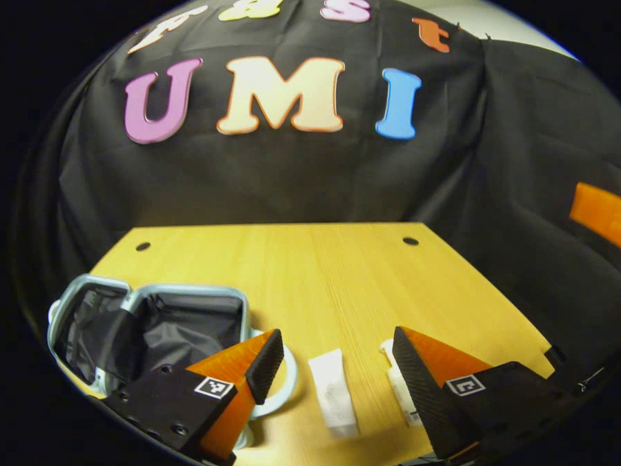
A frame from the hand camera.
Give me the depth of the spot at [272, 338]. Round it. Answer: 12 centimeters
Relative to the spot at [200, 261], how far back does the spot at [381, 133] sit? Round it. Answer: 9 centimeters
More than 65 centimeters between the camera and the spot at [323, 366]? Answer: no
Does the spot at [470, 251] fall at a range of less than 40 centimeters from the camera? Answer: no
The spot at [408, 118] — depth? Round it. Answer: 60 centimeters
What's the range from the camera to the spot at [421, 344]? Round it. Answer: 10 centimeters
